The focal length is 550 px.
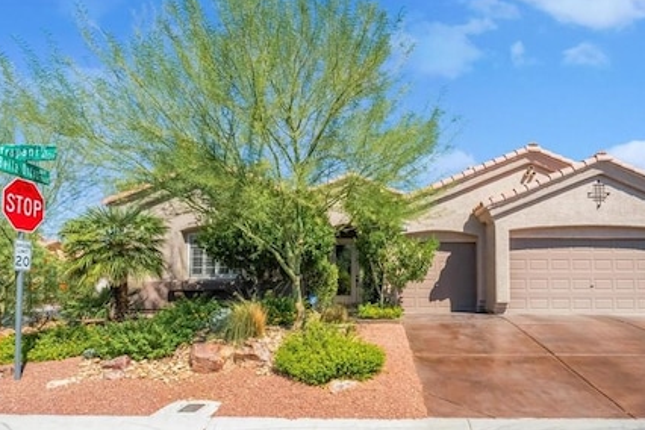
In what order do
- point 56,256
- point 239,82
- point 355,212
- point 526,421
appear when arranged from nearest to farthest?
point 526,421 < point 239,82 < point 355,212 < point 56,256

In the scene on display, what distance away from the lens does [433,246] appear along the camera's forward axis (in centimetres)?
1533

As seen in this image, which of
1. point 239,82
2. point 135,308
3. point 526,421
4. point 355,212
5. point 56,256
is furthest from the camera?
point 135,308

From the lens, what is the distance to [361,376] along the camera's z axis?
844 centimetres

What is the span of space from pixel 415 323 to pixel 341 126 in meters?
6.45

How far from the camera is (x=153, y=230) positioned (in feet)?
43.8

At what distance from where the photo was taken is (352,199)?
10.3 m

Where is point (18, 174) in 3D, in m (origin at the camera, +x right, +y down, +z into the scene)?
(-4.74, -0.61, 9.10)

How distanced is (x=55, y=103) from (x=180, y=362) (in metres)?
4.69

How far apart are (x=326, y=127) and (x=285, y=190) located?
4.38ft

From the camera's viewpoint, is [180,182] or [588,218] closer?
[180,182]

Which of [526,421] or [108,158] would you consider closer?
[526,421]

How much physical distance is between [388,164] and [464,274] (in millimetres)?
8272

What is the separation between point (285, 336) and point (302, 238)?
2152 mm

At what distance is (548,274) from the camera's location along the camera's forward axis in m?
15.6

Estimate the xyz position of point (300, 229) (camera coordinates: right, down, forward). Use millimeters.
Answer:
(-423, 295, 11041)

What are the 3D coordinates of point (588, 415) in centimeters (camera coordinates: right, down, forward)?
(354, 267, 694)

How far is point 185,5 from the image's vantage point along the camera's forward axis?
939 cm

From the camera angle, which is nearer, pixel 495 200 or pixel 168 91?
pixel 168 91

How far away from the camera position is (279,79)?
9.41 m

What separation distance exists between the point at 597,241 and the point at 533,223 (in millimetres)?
2020

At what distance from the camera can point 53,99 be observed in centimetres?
934

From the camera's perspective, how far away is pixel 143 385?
8660mm
